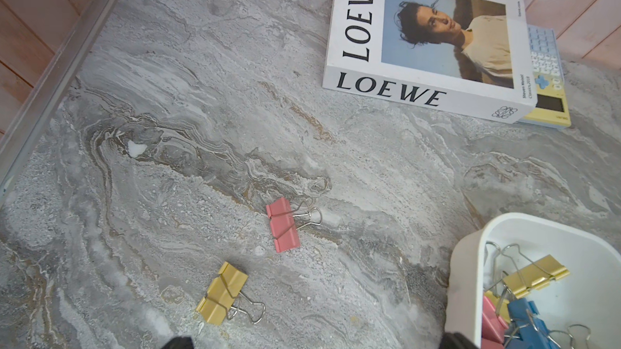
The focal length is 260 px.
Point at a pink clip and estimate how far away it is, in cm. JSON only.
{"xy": [495, 327], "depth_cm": 25.2}
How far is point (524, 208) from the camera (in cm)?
32.6
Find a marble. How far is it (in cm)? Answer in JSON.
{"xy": [197, 125], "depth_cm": 31.0}
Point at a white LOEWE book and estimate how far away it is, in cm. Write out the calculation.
Pixel: (428, 39)
Edges: (331, 21), (531, 60)
Size in pixels = sqrt((531 - 331)^2 + (60 - 21)^2) = 204 px
True size ≈ 26.4 cm
Distance from the camera = focal length * true size / size in pixels = 260 * 26.4 / 204 = 33.6 cm
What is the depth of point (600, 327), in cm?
24.8
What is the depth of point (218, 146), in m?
0.306
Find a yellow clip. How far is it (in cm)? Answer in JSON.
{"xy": [544, 272], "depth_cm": 25.7}
